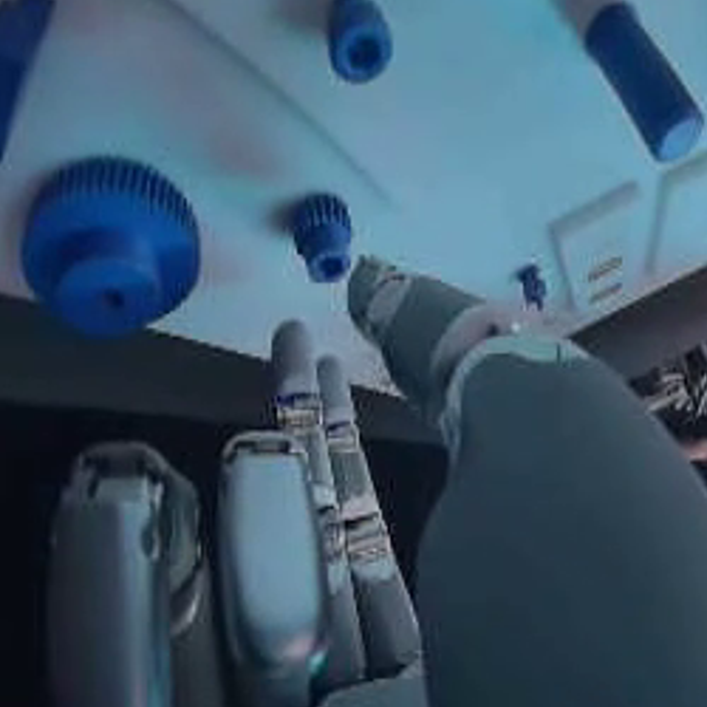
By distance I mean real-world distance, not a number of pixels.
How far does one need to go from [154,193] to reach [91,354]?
0.340 ft

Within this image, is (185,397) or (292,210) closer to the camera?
(292,210)

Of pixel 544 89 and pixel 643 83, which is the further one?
pixel 544 89

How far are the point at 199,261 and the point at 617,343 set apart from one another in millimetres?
426

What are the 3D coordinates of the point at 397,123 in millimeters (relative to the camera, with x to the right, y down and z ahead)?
(12, -60, 117)

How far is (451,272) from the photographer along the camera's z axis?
7.90 inches

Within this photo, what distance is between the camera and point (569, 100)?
10.8cm

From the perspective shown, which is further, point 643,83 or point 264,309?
point 264,309

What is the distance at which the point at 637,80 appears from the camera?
74mm

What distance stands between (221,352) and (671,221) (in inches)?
10.69

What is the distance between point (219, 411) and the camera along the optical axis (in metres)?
0.275

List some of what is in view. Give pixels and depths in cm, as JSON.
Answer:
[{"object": "blue gear", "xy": [111, 244], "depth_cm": 10.9}]

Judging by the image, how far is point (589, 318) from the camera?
294 mm

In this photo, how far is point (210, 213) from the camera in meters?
0.133

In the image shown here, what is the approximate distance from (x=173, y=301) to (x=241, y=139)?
0.057 m

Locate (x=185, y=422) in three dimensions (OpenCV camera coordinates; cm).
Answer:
(-12.2, 3.5, 26.5)

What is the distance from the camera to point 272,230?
0.486 ft

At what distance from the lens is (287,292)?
18.2cm
